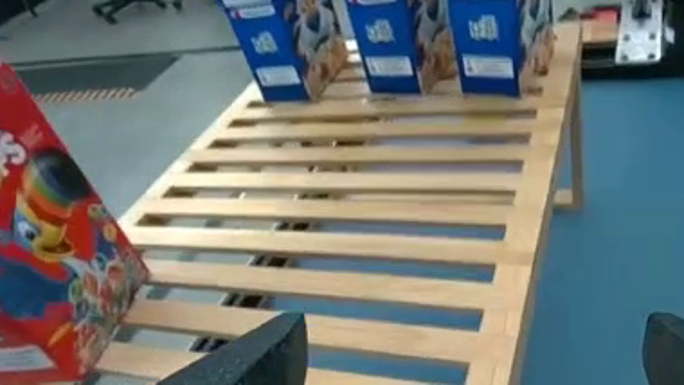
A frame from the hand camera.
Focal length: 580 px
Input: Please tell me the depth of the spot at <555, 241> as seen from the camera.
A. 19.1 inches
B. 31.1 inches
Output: A.
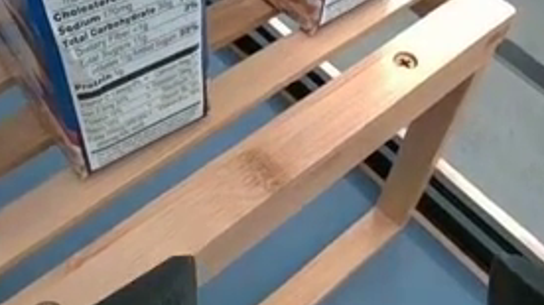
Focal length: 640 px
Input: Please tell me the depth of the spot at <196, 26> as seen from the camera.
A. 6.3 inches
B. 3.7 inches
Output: A.
